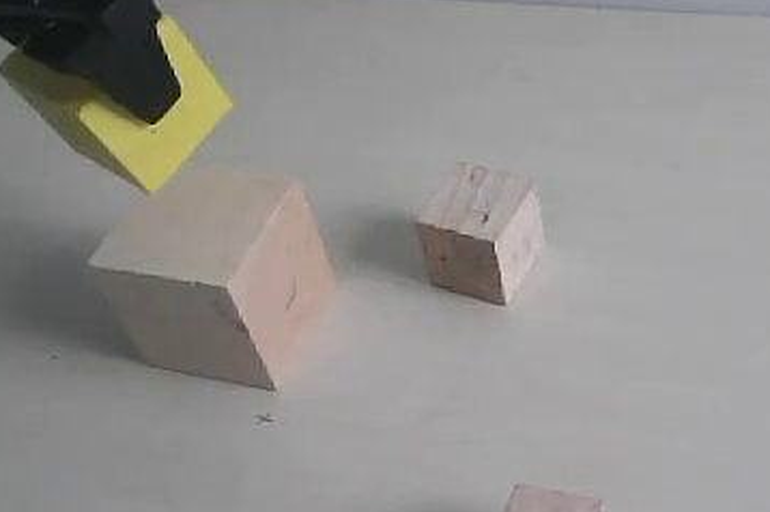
The pale wood cube at x=216, y=276 is the target; the vertical direction the yellow cube at x=145, y=153 needs to travel in the image is down.
the way the yellow cube at x=145, y=153 has to move sideways to be horizontally centred in the shot: right.
The direction the pale wood cube at x=216, y=276 must move sideways to be horizontally centred in the image is right.
